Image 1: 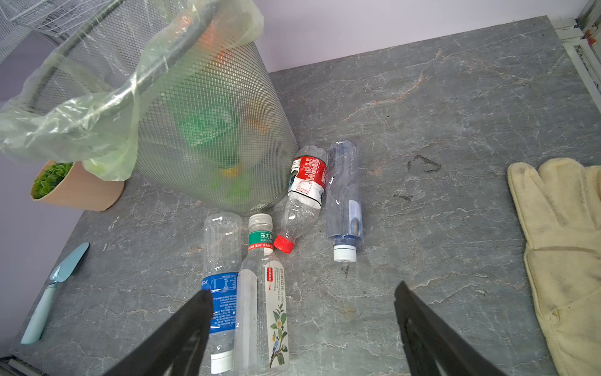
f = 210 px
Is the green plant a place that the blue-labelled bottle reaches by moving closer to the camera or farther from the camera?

farther

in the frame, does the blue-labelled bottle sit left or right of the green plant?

right

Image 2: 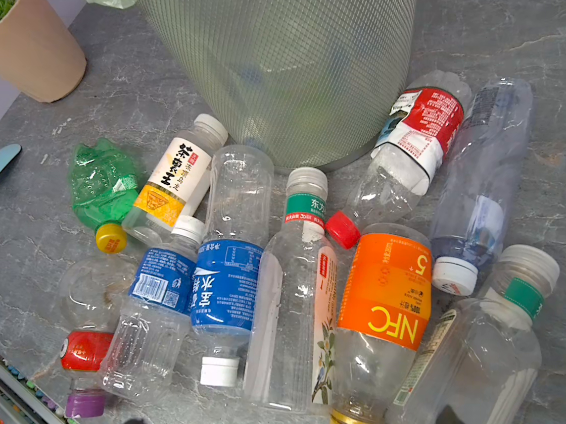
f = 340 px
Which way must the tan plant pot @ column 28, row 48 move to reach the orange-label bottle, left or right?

right

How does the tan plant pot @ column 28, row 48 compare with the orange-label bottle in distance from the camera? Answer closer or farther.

farther

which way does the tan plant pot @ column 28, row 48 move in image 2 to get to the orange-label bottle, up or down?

down

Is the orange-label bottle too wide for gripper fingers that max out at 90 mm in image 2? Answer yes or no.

no

